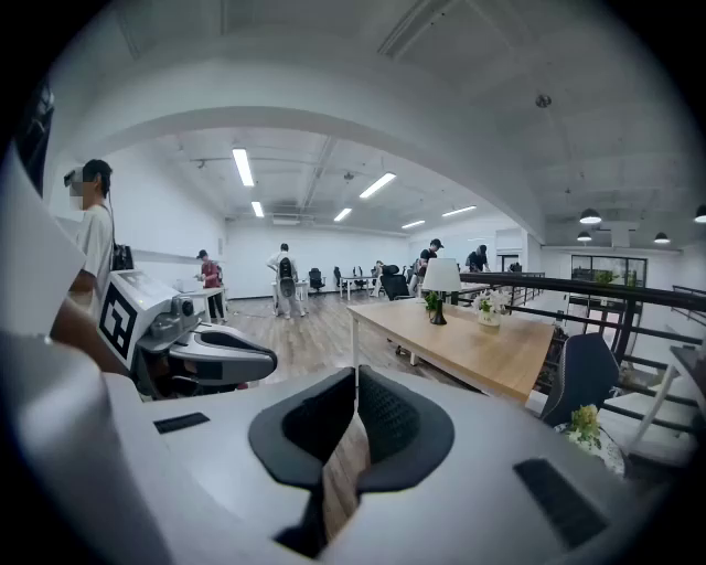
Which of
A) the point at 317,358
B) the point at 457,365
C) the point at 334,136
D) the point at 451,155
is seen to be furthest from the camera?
the point at 317,358

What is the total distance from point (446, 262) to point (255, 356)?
2.965 ft

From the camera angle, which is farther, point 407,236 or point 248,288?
point 407,236

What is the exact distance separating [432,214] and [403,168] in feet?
10.346

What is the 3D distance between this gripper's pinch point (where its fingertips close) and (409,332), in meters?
0.769

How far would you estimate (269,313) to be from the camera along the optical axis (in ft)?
12.869

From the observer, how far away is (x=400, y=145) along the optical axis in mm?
1255

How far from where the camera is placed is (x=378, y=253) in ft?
21.912

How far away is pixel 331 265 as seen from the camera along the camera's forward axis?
639.7 centimetres

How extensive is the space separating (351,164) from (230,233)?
5.148m

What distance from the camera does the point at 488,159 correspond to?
175.5cm

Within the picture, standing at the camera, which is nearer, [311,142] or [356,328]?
[356,328]

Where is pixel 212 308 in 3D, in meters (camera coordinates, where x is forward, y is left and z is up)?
(3.258, 3.438, -0.610)

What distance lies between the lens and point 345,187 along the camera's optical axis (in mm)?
4619

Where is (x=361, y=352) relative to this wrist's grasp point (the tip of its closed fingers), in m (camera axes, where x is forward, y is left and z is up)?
(2.061, -0.081, -0.893)

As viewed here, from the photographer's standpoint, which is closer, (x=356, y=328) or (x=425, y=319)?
(x=425, y=319)

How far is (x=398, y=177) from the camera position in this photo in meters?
4.101

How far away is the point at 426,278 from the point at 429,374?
4.369ft

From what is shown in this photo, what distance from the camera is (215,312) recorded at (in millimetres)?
3290

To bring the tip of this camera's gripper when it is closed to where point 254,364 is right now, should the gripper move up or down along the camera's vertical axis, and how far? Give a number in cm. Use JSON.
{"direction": "down", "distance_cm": 2.4}

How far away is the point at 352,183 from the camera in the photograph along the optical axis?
4.469 meters

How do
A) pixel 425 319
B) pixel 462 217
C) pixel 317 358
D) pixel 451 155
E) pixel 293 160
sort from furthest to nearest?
pixel 462 217, pixel 293 160, pixel 317 358, pixel 451 155, pixel 425 319

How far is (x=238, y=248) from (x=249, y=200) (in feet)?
6.470

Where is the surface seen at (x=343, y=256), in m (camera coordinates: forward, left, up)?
(6.485, 0.478, 1.039)

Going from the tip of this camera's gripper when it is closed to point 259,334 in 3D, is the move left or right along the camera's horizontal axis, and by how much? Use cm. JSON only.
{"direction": "left", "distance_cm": 170.7}

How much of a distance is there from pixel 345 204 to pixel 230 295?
5.510 meters

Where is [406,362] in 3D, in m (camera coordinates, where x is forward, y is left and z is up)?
(1.893, -0.622, -0.978)
